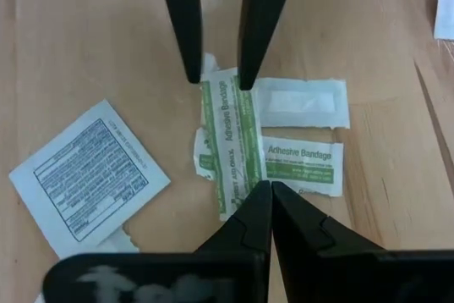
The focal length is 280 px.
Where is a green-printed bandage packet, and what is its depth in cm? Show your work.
Pixel: (232, 121)
Edge pixels: (210, 147), (261, 139)
Size in pixels = √((261 - 210)² + (147 - 139)²) = 52 px
Real size ≈ 2.1 cm
Distance = focal length · real size / size in pixels = 280 · 2.1 / 52 = 11.3 cm
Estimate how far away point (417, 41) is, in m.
0.12
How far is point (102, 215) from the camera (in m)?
0.11
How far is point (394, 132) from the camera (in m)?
0.12
